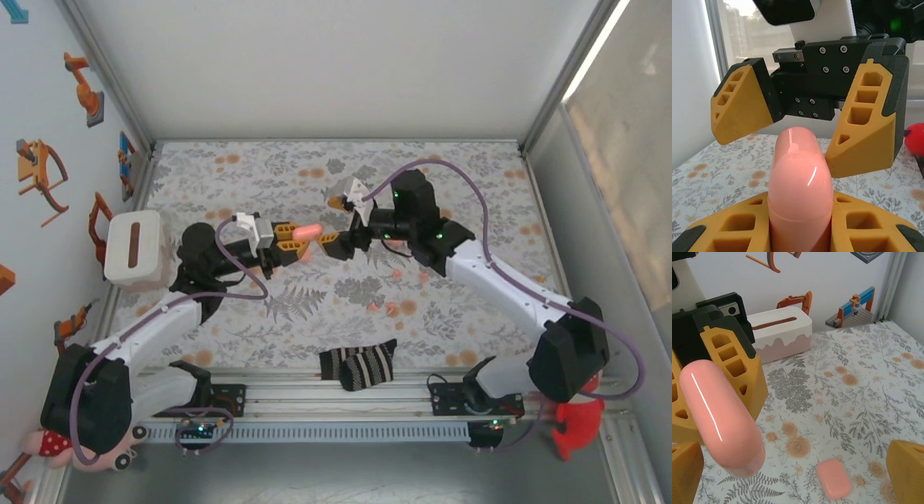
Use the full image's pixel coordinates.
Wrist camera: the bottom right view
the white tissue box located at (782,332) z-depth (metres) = 0.533
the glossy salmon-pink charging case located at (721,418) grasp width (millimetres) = 21
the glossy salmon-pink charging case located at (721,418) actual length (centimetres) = 6.0
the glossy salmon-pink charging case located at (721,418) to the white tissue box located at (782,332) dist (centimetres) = 46.6
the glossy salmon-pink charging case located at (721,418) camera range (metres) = 0.084
